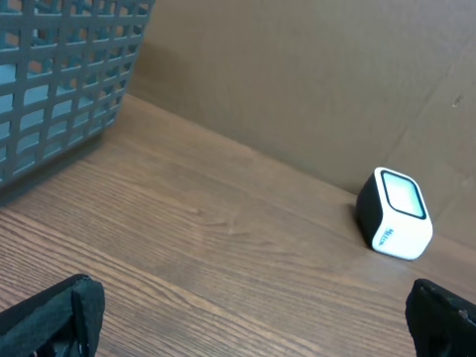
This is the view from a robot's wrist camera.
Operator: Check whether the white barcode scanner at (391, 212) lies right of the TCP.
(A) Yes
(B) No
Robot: A
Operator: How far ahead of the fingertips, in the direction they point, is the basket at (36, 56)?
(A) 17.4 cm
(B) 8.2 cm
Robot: A
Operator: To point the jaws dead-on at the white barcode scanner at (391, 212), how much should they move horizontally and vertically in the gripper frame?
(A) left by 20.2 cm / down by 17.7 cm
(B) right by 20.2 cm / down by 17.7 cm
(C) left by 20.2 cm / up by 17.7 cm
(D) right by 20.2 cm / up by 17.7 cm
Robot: B
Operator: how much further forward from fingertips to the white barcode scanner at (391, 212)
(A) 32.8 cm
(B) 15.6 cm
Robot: A
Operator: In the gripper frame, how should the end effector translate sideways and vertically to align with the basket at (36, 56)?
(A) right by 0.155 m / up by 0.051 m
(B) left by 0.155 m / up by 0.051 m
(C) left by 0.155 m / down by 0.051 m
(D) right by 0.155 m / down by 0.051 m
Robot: B
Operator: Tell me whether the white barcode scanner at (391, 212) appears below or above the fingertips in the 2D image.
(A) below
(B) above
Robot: B
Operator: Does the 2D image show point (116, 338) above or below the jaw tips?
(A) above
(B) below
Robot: B
